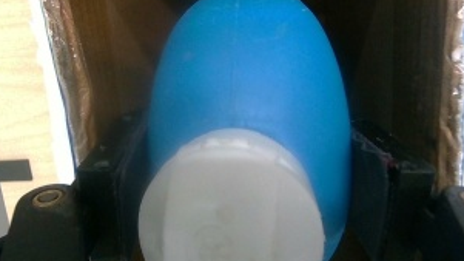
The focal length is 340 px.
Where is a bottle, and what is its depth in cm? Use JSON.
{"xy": [244, 212], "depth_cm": 6.0}
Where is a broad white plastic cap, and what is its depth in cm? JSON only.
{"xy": [232, 233], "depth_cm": 5.9}
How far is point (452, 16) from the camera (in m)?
0.071
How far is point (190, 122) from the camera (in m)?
0.076
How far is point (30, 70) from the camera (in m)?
0.297
